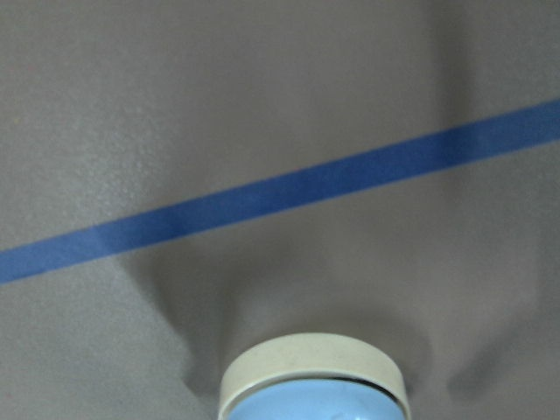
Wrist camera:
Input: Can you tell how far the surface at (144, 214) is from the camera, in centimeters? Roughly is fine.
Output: 12 cm.
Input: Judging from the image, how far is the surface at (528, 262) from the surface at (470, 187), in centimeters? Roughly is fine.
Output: 4 cm.
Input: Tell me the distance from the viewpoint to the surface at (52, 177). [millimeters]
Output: 115 mm.
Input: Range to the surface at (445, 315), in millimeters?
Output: 148 mm.
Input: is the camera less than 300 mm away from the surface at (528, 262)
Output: Yes.
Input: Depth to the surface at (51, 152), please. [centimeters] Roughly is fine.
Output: 11 cm.
